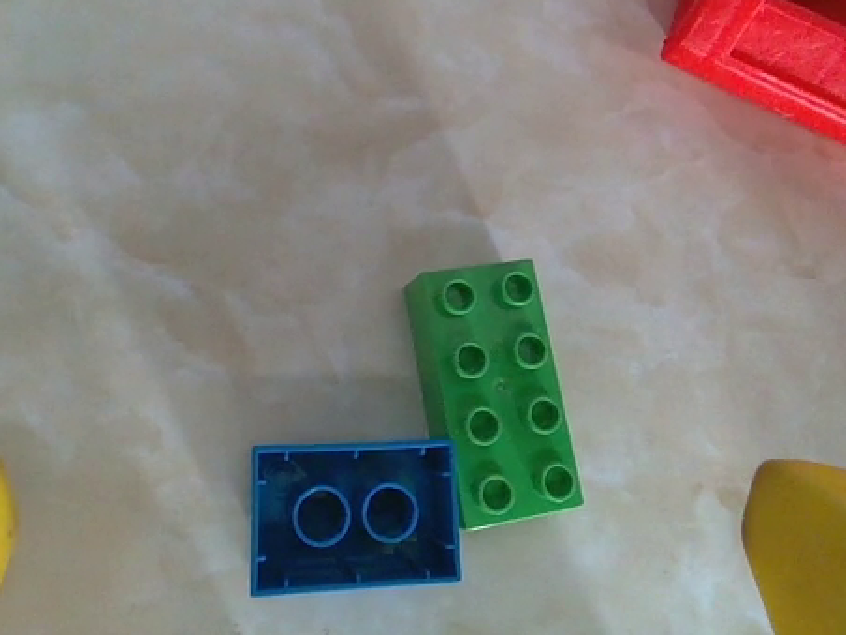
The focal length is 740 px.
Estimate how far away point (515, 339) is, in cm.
18.7
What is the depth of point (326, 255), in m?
0.206
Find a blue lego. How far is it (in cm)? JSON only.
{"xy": [345, 514], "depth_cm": 16.8}
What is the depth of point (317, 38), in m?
0.223
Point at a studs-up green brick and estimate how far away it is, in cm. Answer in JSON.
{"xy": [480, 330], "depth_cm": 18.7}
